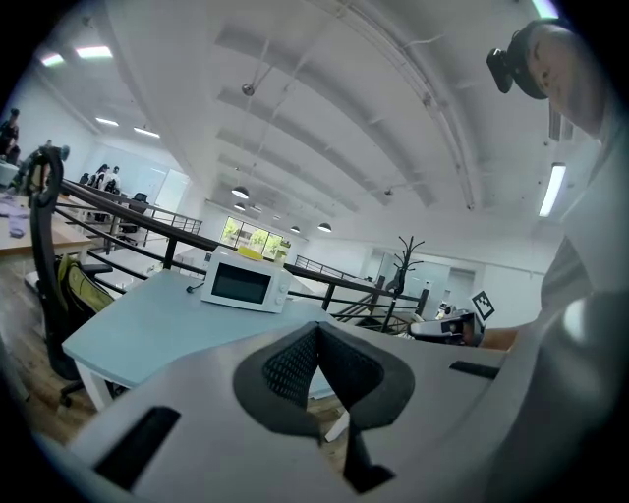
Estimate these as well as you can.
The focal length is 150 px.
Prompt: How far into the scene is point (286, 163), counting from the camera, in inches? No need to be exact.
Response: It's roughly 169 inches from the lens.

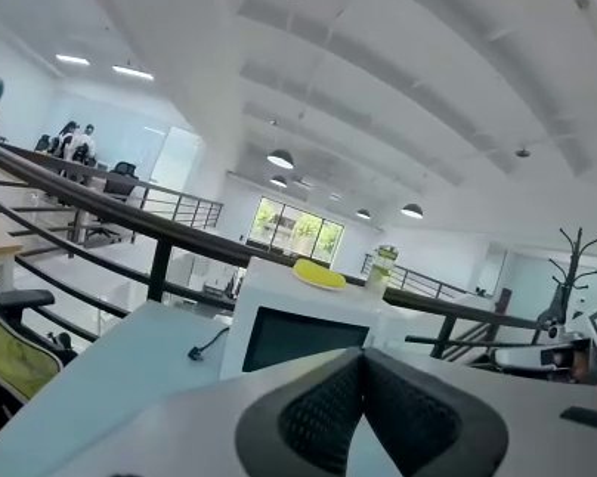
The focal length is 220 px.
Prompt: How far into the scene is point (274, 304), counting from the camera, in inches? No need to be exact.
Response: It's roughly 18 inches from the lens.

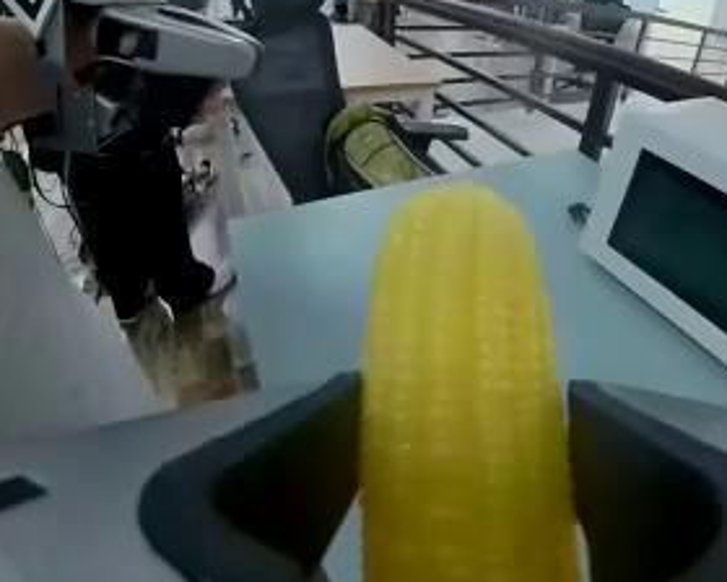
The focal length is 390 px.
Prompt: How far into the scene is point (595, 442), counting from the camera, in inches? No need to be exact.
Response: It's roughly 3 inches from the lens.

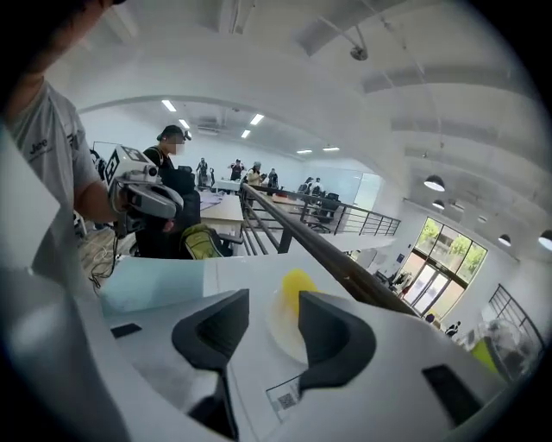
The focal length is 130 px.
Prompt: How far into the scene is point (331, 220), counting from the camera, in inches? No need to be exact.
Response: It's roughly 137 inches from the lens.

